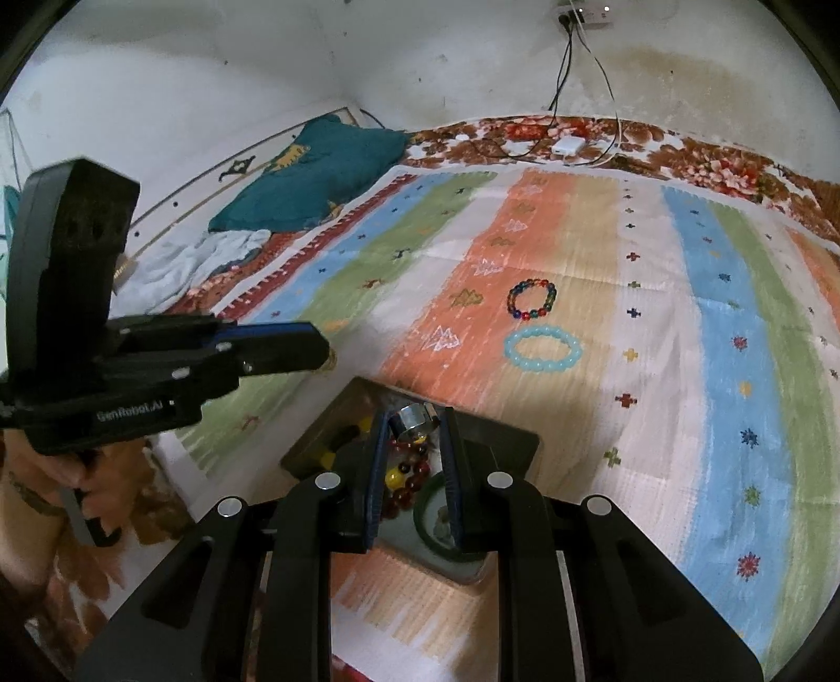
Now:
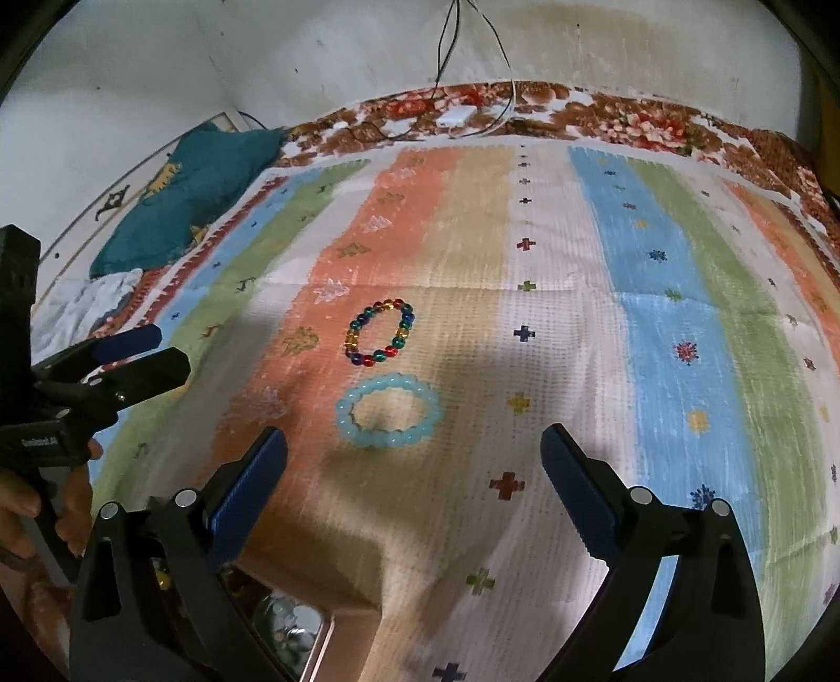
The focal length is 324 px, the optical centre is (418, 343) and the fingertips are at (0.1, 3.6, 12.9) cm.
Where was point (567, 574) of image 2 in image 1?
[665, 462]
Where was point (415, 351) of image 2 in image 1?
[559, 315]
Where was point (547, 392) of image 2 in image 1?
[648, 350]
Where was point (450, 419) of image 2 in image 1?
[586, 359]
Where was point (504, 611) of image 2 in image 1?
[627, 481]
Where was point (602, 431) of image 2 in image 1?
[684, 379]
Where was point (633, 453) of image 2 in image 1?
[703, 396]
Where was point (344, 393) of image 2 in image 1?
[508, 335]
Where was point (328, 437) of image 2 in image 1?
[496, 362]
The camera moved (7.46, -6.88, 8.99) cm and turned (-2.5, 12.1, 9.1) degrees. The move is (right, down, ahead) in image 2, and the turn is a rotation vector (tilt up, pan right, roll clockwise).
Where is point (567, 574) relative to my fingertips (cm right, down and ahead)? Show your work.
Same point in image 1: (665, 462)
Lens distortion: too large to triangulate
Depth by eye ≈ 12.5 cm
Right of the camera ≈ 7.8 cm
Down from the camera ≈ 12.2 cm
From the fingertips = (right, down, depth) − fingertips = (7.8, 12.2, 12.5) − (0.1, 3.6, 12.9) = (7.7, 8.6, -0.4) cm
Between the fingers? no
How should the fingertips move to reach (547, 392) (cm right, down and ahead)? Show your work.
Same point in image 1: (648, 350)
Lens distortion: too large to triangulate
Depth by eye ≈ 20.4 cm
Right of the camera ≈ 8.7 cm
Down from the camera ≈ 3.3 cm
From the fingertips = (right, down, depth) − fingertips = (8.7, 3.3, 20.4) − (0.1, 3.6, 12.9) = (8.6, -0.3, 7.5) cm
Between the fingers? no
